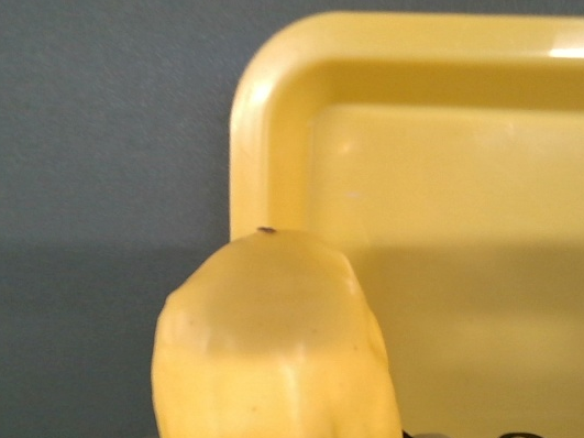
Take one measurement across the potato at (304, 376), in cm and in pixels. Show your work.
Actual span ≈ 5.7 cm
Edge pixels: (154, 406), (387, 360)
Span in pixels = √((387 − 154)² + (406 − 360)²) = 237 px
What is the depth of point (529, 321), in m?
0.182
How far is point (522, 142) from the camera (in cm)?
16.9
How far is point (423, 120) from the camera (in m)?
0.170
